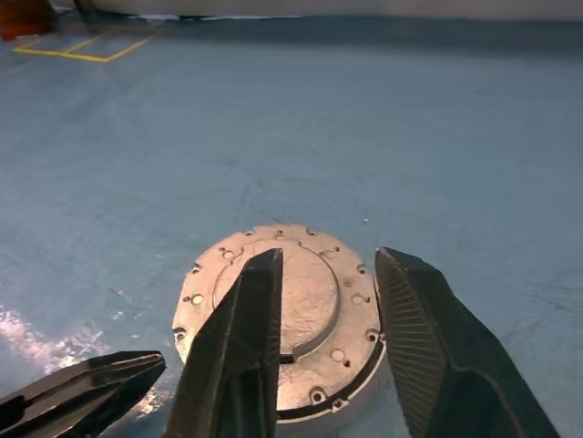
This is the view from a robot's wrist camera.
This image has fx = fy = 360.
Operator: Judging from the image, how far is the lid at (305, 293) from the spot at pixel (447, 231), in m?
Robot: Approx. 0.128 meters
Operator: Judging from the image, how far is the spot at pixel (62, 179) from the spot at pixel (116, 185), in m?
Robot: Approx. 0.067 meters
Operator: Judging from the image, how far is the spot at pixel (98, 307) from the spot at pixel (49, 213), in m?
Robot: Approx. 0.134 meters
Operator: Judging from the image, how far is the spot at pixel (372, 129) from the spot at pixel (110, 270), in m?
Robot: Approx. 0.263 meters
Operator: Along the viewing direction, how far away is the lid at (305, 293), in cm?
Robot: Approx. 17.0 centimeters
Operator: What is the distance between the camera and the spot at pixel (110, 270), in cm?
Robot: Approx. 25.5 centimeters
